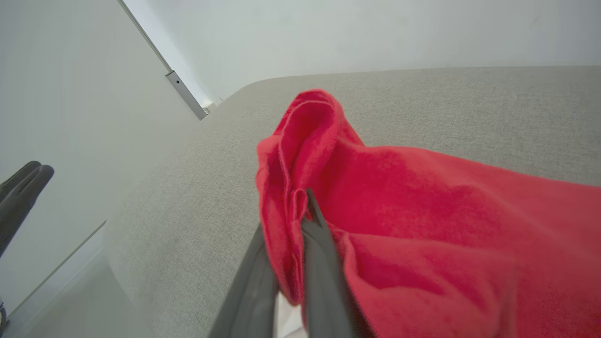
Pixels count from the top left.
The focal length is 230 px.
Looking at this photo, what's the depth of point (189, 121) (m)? 1.134 m
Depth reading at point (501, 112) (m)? 0.222 m
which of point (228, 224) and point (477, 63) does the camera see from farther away point (477, 63)
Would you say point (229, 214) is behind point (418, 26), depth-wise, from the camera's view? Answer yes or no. no
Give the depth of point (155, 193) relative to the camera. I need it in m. 0.412 m
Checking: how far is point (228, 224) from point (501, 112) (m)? 0.312 m
